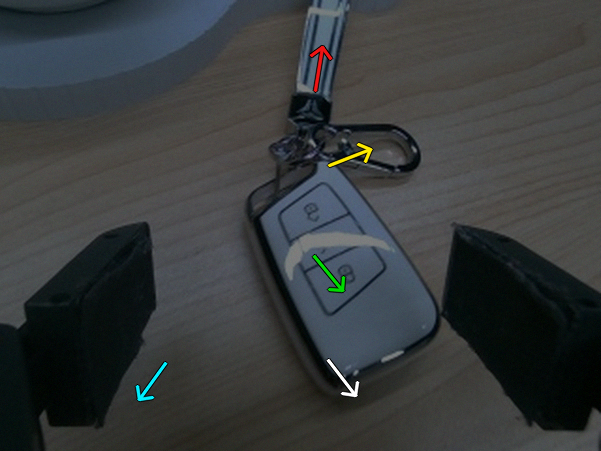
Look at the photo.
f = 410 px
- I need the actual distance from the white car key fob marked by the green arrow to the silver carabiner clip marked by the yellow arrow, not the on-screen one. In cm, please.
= 7.0
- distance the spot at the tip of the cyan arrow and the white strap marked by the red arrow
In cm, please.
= 14.6
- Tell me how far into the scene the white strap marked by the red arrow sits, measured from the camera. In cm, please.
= 17.0
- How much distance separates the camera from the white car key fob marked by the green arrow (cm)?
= 11.3
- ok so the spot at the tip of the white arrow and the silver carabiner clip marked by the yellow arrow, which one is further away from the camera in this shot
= silver carabiner clip marked by the yellow arrow
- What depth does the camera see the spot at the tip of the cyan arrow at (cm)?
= 10.5
